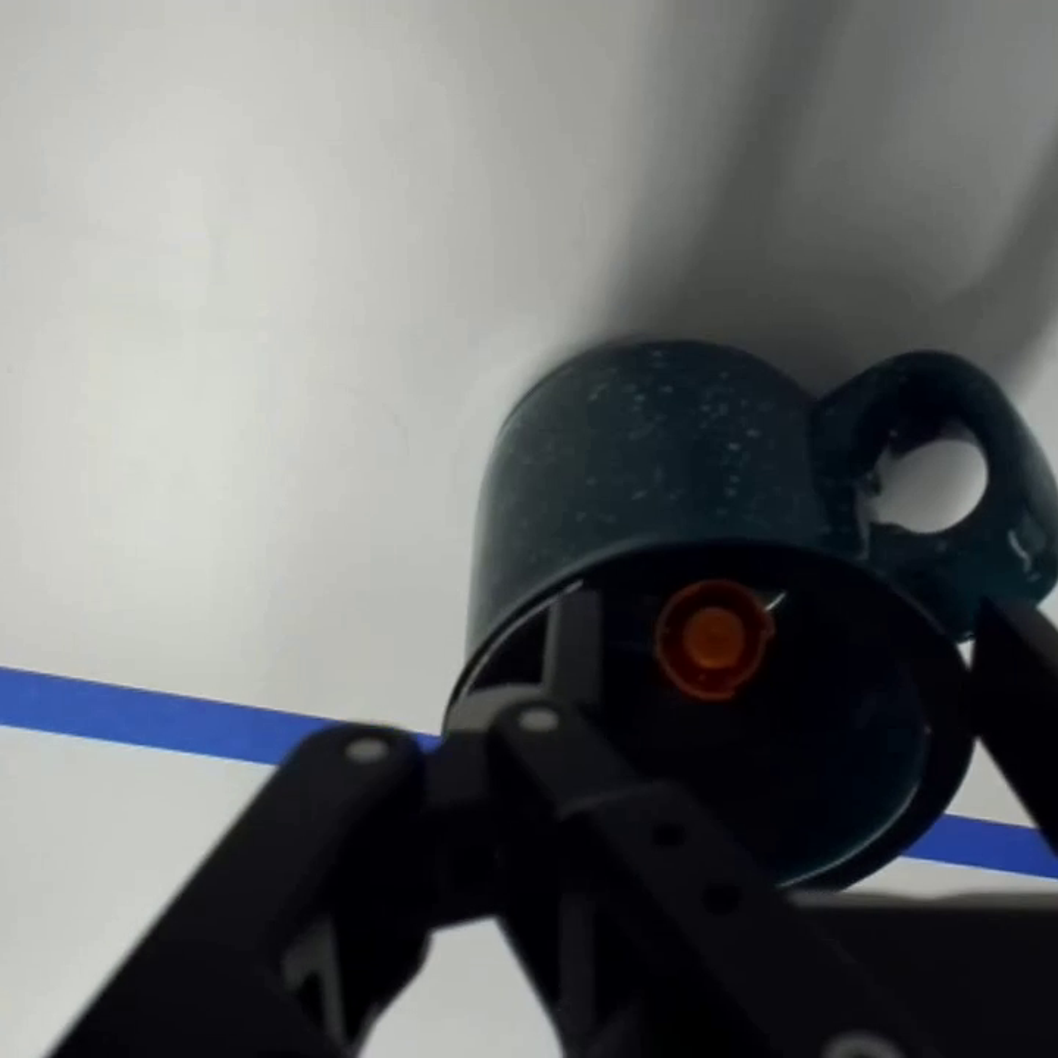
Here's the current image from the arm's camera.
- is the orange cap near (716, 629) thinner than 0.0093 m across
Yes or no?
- No
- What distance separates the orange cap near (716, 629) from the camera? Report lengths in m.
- 0.175 m
